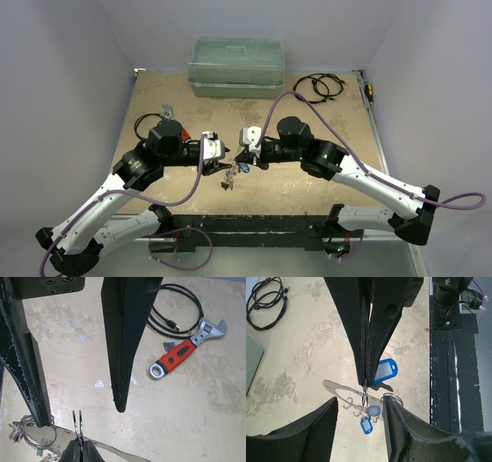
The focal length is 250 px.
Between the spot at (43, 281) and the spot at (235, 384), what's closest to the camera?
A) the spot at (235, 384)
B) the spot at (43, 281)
B
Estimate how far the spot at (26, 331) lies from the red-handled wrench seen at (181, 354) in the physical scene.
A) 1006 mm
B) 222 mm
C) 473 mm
C
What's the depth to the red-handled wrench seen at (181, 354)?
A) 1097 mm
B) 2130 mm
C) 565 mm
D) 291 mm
C
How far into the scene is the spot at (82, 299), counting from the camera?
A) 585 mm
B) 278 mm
A
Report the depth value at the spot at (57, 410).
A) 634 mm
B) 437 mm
B
